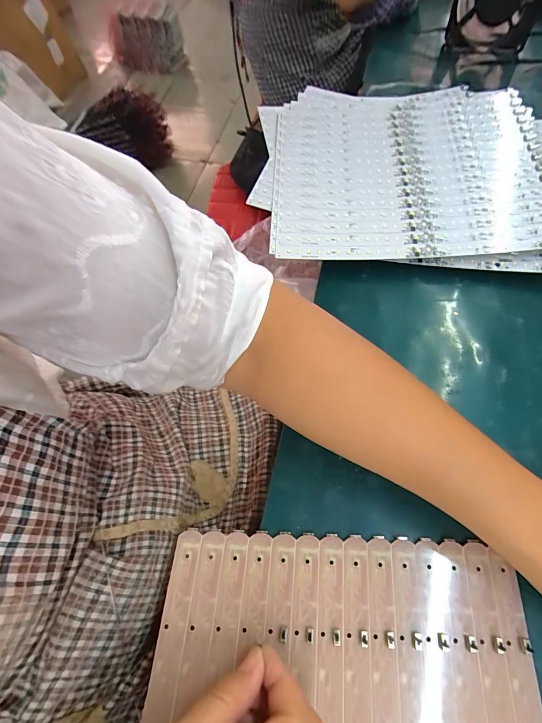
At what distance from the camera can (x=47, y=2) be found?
2.103m

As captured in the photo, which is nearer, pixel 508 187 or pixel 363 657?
pixel 363 657

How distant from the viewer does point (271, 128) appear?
1.502 ft

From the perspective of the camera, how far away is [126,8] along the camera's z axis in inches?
87.05

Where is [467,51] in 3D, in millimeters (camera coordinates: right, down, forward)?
(330, -496, 574)

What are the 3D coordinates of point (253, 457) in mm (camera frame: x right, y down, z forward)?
(-16, 109, 343)

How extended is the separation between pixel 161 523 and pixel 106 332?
7.18 inches

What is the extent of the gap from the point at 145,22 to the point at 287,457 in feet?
9.032

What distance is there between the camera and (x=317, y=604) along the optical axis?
195 millimetres

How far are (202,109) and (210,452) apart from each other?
8.296 feet

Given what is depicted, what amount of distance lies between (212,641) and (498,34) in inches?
36.75

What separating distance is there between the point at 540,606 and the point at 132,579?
0.294 meters

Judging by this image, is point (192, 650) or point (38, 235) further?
point (192, 650)

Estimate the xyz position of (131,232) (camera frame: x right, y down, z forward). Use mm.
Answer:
(-57, -52, 158)

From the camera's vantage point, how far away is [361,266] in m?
0.344

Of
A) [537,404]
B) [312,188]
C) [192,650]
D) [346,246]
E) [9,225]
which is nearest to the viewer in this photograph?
[9,225]

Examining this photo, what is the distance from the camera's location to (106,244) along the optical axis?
0.151 meters

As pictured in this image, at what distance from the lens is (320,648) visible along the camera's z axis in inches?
7.13

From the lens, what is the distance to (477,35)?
60.2cm

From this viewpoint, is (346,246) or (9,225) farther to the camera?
(346,246)

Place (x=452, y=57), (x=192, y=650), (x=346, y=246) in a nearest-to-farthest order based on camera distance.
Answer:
(x=192, y=650) < (x=346, y=246) < (x=452, y=57)

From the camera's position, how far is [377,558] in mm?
205

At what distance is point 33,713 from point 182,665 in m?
0.102
